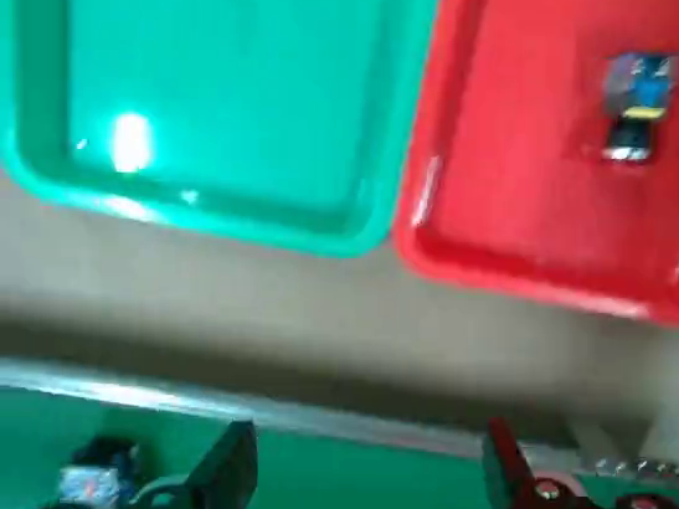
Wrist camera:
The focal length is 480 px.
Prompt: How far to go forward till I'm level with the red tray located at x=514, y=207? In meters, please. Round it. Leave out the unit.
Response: 0.21

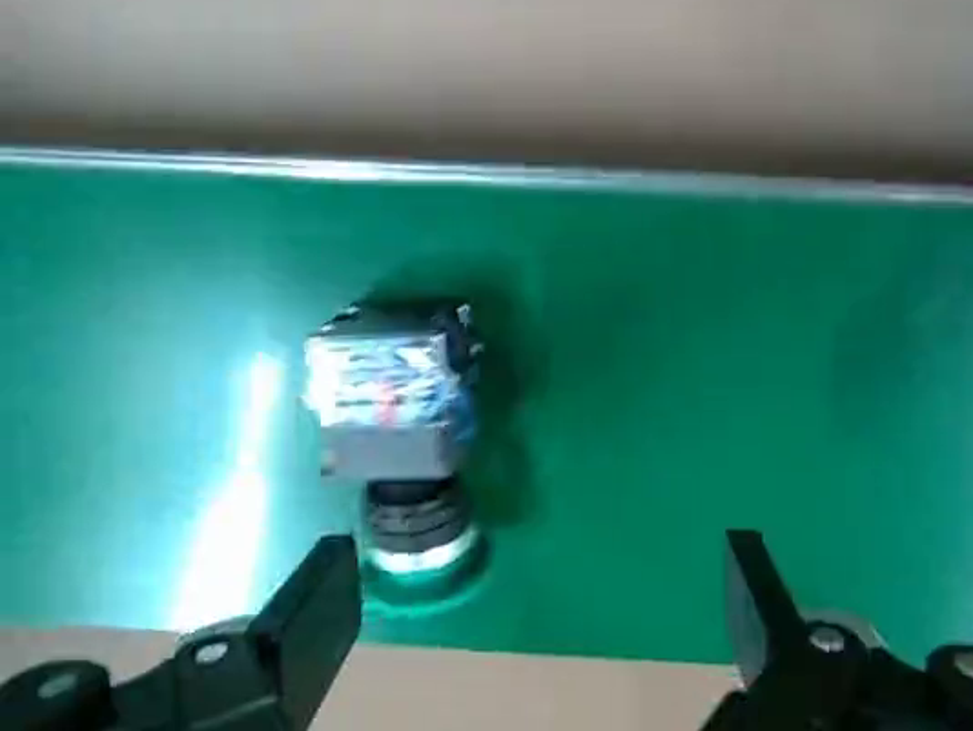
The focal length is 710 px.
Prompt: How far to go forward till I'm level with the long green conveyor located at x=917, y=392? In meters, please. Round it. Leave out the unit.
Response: 0.04

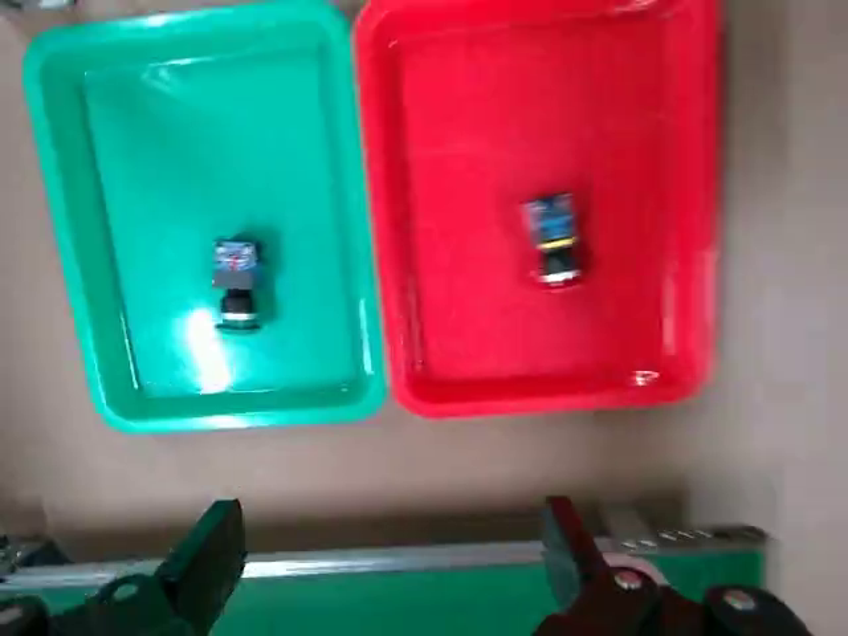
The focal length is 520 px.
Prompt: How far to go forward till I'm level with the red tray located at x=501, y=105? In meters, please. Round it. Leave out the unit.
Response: 0.28

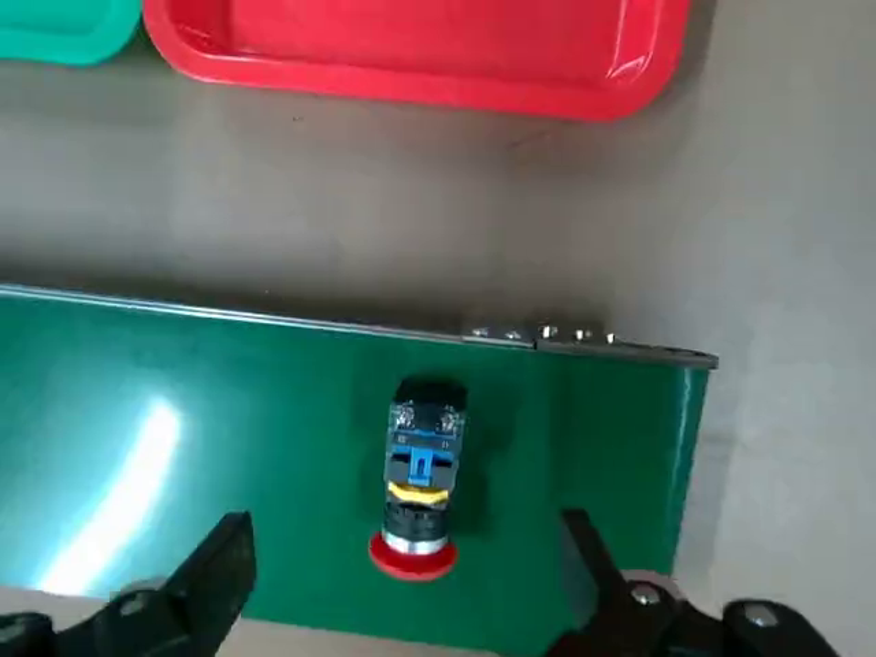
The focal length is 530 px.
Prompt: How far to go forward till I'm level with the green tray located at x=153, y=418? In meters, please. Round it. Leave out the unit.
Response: 0.09

